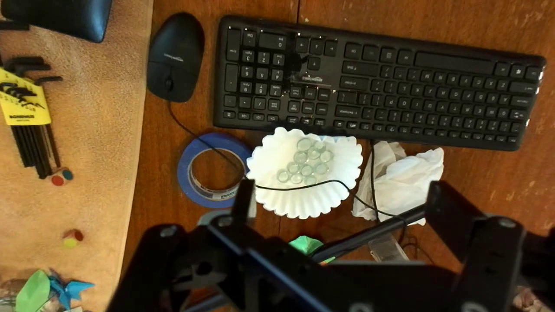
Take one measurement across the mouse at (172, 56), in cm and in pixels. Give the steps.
Real size ≈ 6.1 cm
Opposite edges: (149, 52), (201, 61)
Size in pixels = sqrt((201 - 149)^2 + (61 - 52)^2) = 53 px
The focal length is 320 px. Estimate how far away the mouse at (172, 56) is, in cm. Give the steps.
Distance = focal length * real size / size in pixels = 320 * 6.1 / 53 = 36.8 cm
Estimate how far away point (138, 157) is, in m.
0.440
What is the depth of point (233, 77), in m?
0.395
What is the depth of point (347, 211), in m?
0.517
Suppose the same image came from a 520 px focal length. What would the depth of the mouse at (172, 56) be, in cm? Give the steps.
Distance = focal length * real size / size in pixels = 520 * 6.1 / 53 = 59.8 cm
